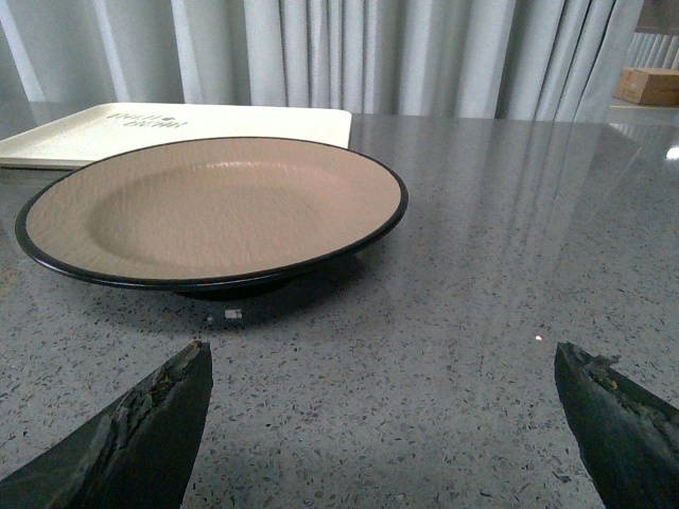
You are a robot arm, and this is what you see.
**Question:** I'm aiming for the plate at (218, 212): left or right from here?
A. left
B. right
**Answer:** A.

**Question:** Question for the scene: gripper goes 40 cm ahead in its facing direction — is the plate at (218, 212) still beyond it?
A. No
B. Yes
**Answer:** A.

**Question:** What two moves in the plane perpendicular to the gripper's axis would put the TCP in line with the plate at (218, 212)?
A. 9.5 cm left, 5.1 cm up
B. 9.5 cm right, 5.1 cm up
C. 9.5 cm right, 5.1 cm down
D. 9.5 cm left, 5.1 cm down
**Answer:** D.

